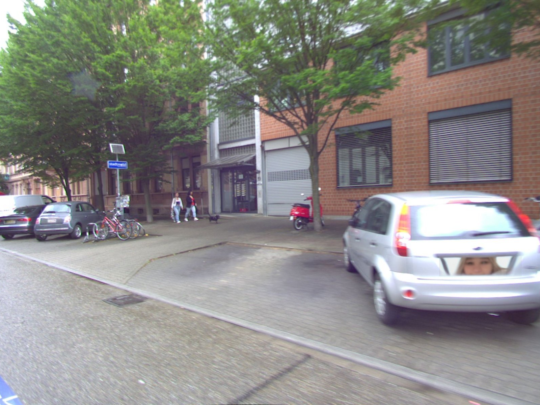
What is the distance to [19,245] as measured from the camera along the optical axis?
11.9m

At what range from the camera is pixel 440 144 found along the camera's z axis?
1212 centimetres

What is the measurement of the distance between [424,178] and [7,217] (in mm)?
16617

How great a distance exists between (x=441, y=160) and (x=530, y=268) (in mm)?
9691

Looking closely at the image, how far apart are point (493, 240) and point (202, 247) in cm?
770

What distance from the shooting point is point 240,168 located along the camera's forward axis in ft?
60.3

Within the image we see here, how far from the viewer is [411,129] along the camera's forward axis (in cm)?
1260

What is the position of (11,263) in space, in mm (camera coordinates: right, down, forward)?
(-6970, 1587, 8665)

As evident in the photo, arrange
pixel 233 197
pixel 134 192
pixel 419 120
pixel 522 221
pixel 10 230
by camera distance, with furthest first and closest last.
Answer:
pixel 134 192 > pixel 233 197 > pixel 10 230 > pixel 419 120 > pixel 522 221

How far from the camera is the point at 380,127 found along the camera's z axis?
13.3m

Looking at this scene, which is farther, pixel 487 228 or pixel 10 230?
pixel 10 230

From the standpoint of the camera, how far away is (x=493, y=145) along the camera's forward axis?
1119 centimetres

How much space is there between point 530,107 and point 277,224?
9.00 metres

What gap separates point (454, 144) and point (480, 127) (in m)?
0.86

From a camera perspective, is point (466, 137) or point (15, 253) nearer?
point (15, 253)

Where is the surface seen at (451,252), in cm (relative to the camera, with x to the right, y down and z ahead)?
(174, 47, 336)

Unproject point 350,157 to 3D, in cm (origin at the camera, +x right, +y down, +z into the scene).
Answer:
(390, -212, 1668)

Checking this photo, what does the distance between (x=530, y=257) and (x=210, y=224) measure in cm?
1291

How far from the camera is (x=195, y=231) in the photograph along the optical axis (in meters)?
13.6

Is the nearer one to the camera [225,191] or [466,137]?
[466,137]

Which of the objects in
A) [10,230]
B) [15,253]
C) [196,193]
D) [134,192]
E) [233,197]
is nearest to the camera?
[15,253]

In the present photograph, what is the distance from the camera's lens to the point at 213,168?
675 inches

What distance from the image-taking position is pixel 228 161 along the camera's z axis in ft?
57.2
